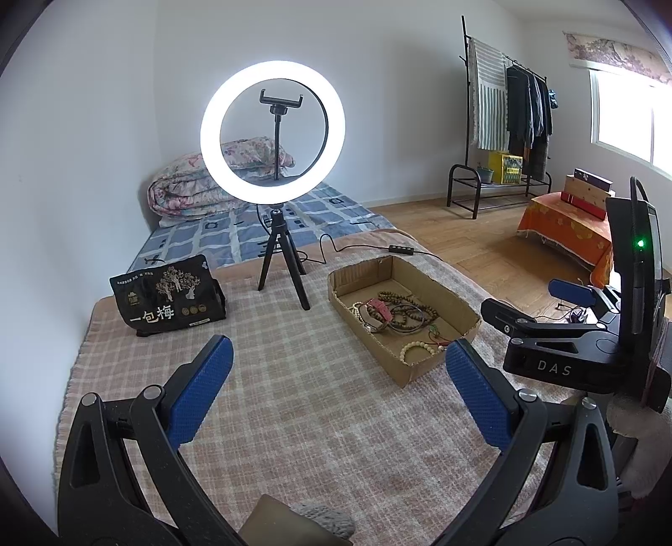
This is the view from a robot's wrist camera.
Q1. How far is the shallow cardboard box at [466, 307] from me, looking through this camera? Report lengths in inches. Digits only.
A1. 15.7

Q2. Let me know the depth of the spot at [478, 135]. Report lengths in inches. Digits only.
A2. 62.6

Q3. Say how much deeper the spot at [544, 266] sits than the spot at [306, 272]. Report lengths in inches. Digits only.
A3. 20.4

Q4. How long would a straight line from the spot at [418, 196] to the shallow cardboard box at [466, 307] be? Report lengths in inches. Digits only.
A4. 76.7

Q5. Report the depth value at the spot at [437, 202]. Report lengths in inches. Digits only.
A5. 83.1

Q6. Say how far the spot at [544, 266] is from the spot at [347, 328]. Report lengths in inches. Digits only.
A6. 54.2

